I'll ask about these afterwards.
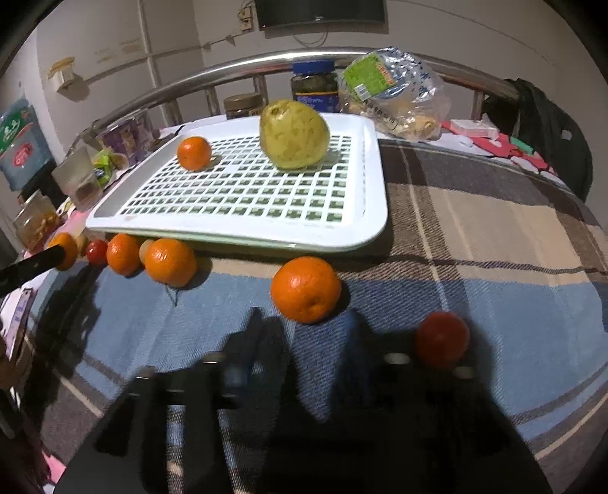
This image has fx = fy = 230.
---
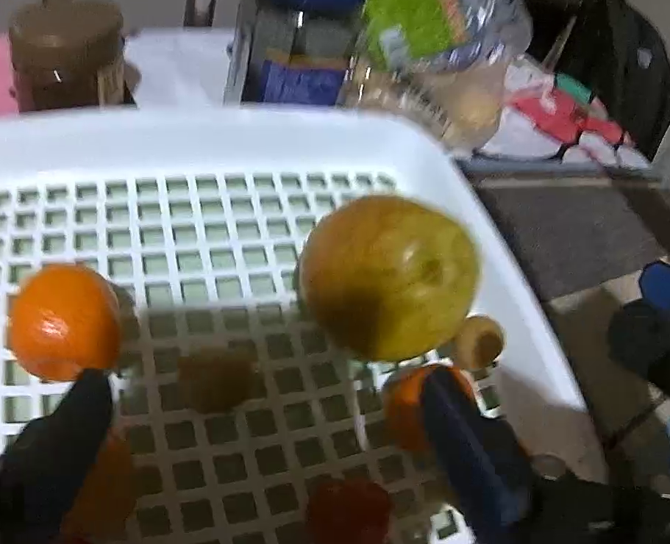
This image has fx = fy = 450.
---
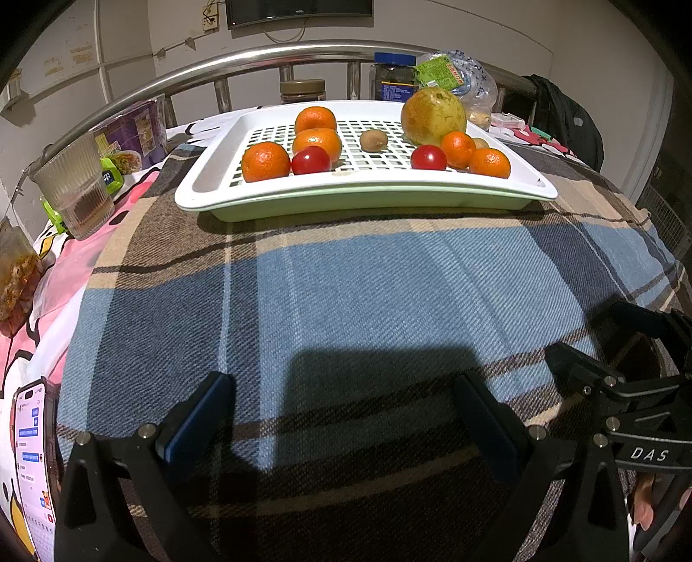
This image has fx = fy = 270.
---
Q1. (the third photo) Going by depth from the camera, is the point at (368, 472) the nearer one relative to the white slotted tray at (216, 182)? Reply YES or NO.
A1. YES

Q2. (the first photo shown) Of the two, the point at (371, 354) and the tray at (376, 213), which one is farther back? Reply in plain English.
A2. The more distant is the tray at (376, 213).

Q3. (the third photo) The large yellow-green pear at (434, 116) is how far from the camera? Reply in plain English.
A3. Depth: 20.1 centimeters.

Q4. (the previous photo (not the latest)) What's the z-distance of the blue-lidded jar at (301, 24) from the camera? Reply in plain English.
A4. About 20.9 centimeters from the camera.

